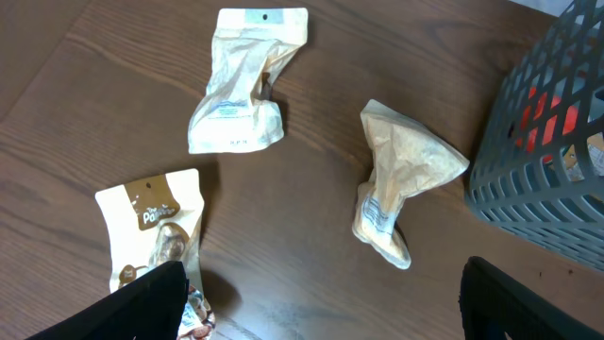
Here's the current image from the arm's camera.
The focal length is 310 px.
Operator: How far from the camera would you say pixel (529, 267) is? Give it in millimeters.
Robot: 388
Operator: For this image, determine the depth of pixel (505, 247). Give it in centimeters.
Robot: 39.4
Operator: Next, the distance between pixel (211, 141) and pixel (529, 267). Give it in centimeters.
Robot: 44.4
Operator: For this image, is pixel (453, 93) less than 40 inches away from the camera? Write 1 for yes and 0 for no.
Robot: 1
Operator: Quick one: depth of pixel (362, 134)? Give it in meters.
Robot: 0.434
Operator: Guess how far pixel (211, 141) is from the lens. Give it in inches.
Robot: 16.2
